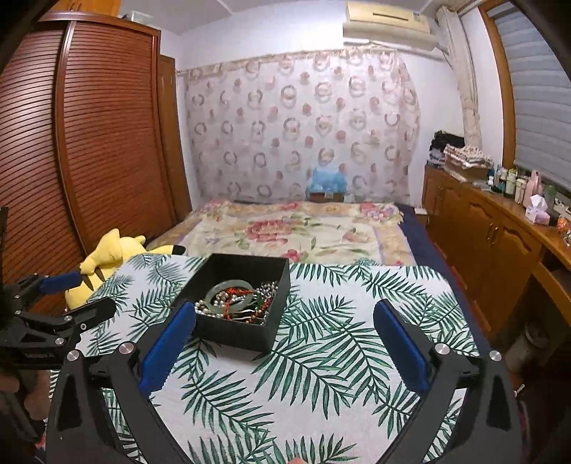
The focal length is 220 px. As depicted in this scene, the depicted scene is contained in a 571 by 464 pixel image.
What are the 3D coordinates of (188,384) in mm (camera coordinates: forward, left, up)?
(199, 111, -167)

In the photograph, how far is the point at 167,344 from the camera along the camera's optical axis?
7.6 centimetres

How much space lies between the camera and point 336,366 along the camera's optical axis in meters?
0.216

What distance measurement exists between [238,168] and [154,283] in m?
1.945

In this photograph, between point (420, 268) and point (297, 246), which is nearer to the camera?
point (420, 268)

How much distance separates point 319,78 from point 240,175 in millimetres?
1252

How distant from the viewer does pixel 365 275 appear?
35.3cm

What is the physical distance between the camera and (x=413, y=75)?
1.338 meters

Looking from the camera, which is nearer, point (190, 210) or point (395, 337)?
point (395, 337)

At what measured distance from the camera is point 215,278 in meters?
0.344

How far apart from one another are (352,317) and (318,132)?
192.8 cm

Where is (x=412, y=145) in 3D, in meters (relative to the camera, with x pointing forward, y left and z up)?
(1.668, -1.199, 0.892)

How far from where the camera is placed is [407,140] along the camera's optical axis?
5.412ft

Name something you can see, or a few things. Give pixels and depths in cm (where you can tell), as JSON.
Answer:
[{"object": "patterned curtain", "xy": [303, 125], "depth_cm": 183.1}, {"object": "bed", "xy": [303, 232], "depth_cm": 115.1}, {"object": "wall air conditioner", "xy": [388, 25]}, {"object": "louvred wooden wardrobe", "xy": [89, 142]}, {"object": "toiletry-laden sideboard", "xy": [500, 228]}]

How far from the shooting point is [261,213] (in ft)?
4.648

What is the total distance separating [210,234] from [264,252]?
0.393 metres

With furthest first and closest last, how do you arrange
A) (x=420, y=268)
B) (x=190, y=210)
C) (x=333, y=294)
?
1. (x=190, y=210)
2. (x=420, y=268)
3. (x=333, y=294)

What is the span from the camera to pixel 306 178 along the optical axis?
2.065 m
